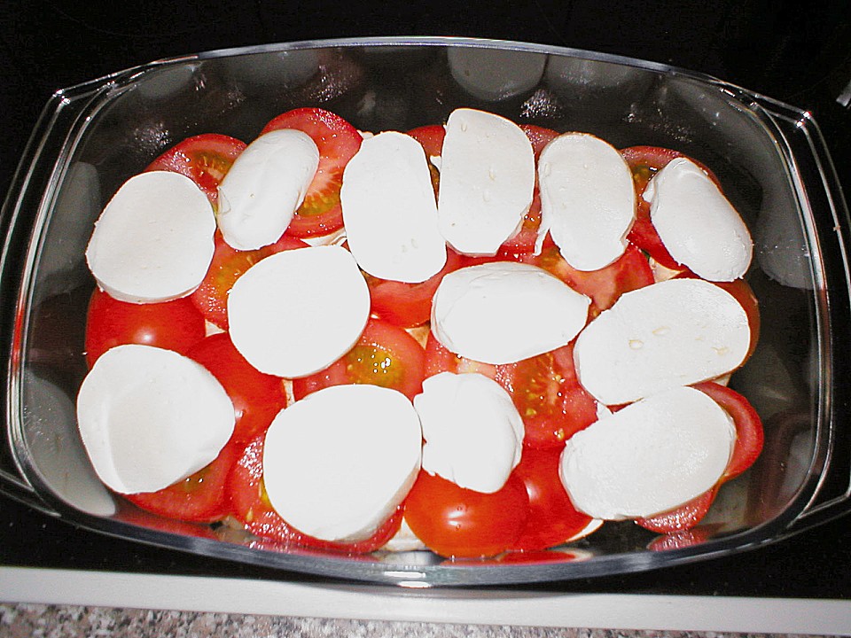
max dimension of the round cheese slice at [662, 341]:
69 millimeters
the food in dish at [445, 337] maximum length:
259 millimeters
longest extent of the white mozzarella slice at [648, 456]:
67 millimeters
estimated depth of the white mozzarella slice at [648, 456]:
330 millimeters
